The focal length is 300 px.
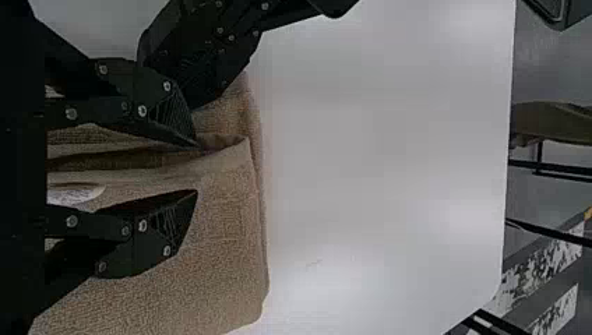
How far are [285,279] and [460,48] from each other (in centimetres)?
38.5

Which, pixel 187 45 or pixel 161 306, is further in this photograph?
pixel 161 306

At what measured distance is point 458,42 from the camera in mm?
417

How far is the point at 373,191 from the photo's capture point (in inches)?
14.44

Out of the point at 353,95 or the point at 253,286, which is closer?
the point at 253,286

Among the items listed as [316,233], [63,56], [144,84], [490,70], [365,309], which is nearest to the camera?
[63,56]

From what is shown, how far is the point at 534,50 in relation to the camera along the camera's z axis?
2068mm

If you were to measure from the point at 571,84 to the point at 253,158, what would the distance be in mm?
3183

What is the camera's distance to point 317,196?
32.4cm

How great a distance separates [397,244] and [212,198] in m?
0.267

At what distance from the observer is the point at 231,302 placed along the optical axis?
9.94 inches

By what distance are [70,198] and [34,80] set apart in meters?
0.124

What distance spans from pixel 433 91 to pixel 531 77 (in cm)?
227.9

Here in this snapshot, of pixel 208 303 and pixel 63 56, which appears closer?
pixel 63 56

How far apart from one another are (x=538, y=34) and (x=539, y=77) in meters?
0.296

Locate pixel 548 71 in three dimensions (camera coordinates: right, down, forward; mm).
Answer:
(1816, -693, 2205)

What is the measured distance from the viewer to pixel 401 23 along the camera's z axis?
1.171 ft

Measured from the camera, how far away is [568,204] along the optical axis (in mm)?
2829

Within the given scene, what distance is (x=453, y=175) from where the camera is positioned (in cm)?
44.9

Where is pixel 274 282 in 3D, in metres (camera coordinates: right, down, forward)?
(-0.027, 0.119, 0.310)

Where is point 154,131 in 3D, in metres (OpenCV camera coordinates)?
(-0.077, -0.018, 0.159)

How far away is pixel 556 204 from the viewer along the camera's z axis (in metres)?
2.672

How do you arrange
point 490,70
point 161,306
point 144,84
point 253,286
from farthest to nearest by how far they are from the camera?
point 490,70 > point 253,286 > point 161,306 > point 144,84
